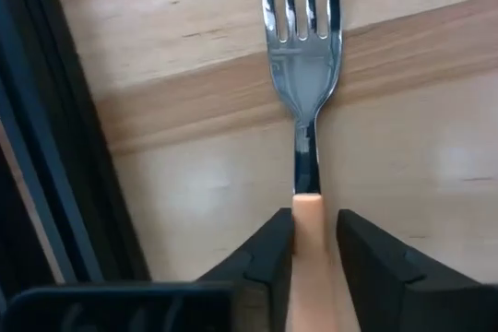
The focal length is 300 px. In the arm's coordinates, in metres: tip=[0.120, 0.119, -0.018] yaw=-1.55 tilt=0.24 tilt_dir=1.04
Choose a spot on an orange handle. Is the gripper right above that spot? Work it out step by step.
Orange handle: at (308, 221)
Where the gripper would land: (317, 220)
Offset right in the picture ~ -0.002 m
Offset up in the picture ~ 0.005 m
Picture right, in the arm's axes = (cos(yaw), sin(yaw)) = (cos(-1.55), sin(-1.55)) = (0.021, -1.000)
Picture up, in the arm's axes = (-sin(yaw), cos(yaw)) = (1.000, 0.021)
Move = offset right * picture right + offset up * picture up = -0.002 * (0.021, -1.000) + 0.005 * (1.000, 0.021) = (0.005, 0.002) m
New position = tip + move = (0.120, 0.119) + (0.005, 0.002) = (0.125, 0.121) m
Length of the move = sqrt(0.005**2 + 0.002**2) = 0.005 m
Lined up (within 0.02 m)? 0.005 < 0.02, so yes
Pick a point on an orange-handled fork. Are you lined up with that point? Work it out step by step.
Orange-handled fork: at (305, 110)
Where the gripper would land: (317, 220)
Offset right in the picture ~ -0.003 m
Offset up in the picture ~ 0.040 m
Picture right, in the arm's axes = (cos(yaw), sin(yaw)) = (cos(-1.55), sin(-1.55)) = (0.021, -1.000)
Picture up, in the arm's axes = (-sin(yaw), cos(yaw)) = (1.000, 0.021)
Move = offset right * picture right + offset up * picture up = -0.003 * (0.021, -1.000) + 0.040 * (1.000, 0.021) = (0.040, 0.004) m
New position = tip + move = (0.120, 0.119) + (0.040, 0.004) = (0.160, 0.123) m
Length of the move = sqrt(0.040**2 + 0.004**2) = 0.040 m
Lined up (within 0.02 m)? 0.040 >= 0.02, so no
